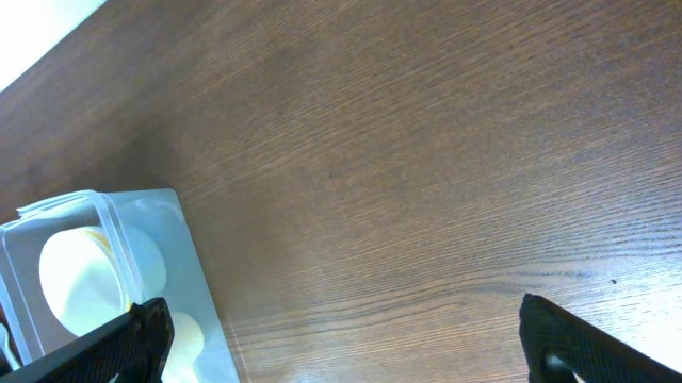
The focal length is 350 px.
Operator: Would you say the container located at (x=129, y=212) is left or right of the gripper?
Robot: left
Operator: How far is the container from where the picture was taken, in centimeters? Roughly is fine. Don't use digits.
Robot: thirty-two centimetres
